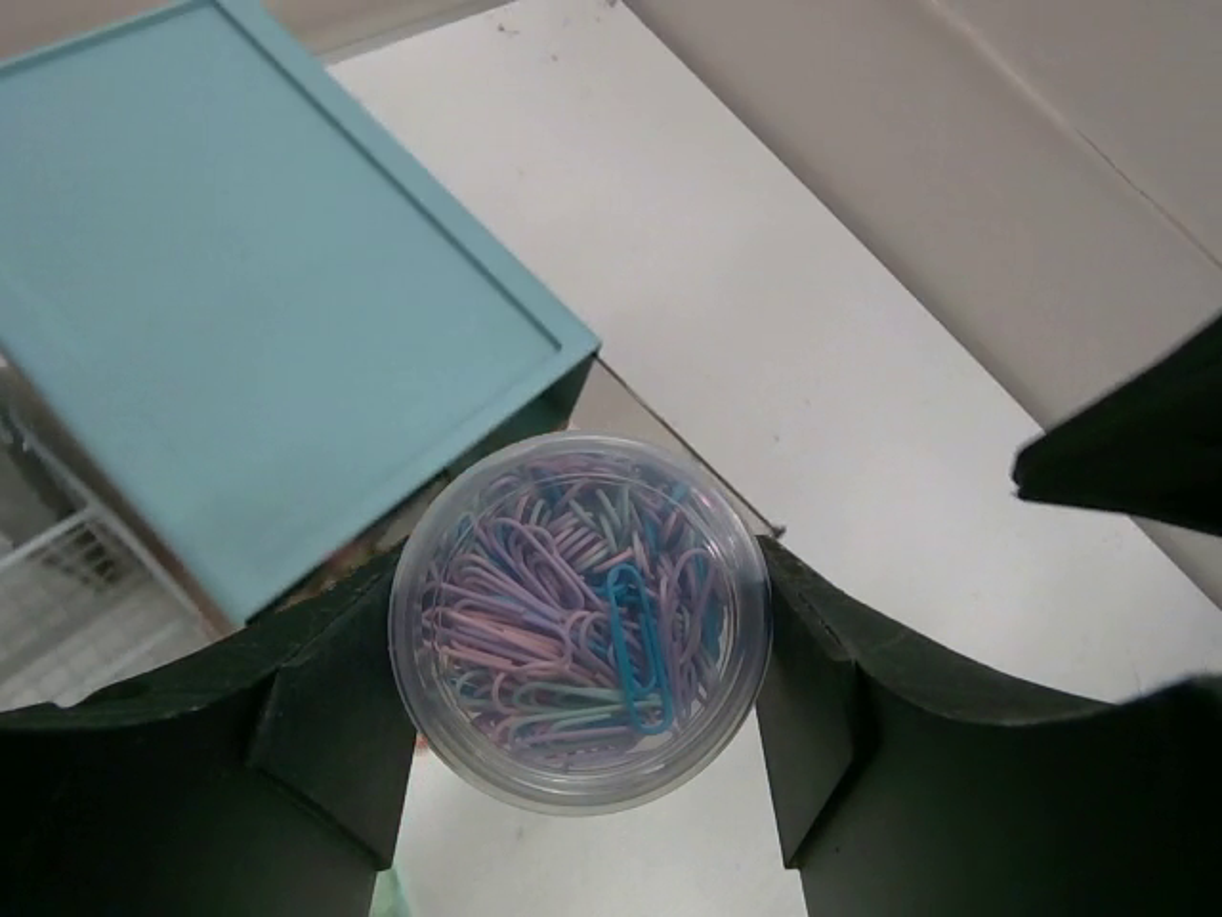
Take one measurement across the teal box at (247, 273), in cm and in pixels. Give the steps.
Physical size ≈ 16.4 cm
Edges: (69, 432), (395, 143)
Apparent size = √((395 − 69)² + (432 − 143)²) = 436 px
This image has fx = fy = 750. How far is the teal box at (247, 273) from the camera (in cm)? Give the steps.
Depth = focal length × physical size ÷ apparent size = 750 × 16.4 ÷ 436 = 28.2 cm
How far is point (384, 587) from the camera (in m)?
0.115
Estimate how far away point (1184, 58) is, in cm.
37.8
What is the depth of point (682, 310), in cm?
49.7
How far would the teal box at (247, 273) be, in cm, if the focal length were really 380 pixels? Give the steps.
Depth = focal length × physical size ÷ apparent size = 380 × 16.4 ÷ 436 = 14.3 cm
